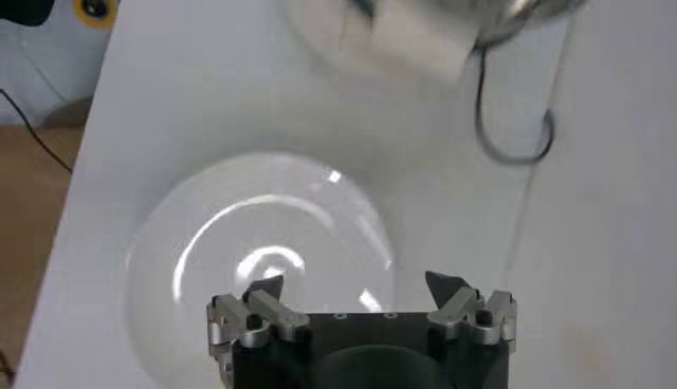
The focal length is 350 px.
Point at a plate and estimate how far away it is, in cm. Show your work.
Pixel: (271, 215)
Edge pixels: (126, 318), (372, 204)
Size in the image = √((372 − 126)² + (318 − 204)²) = 271 px
True size ≈ 30.6 cm
Distance from the camera = focal length × true size / size in the image = 350 × 30.6 / 271 = 39.5 cm
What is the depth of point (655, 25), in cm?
53.0
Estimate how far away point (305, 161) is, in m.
0.42
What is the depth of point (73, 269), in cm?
36.2
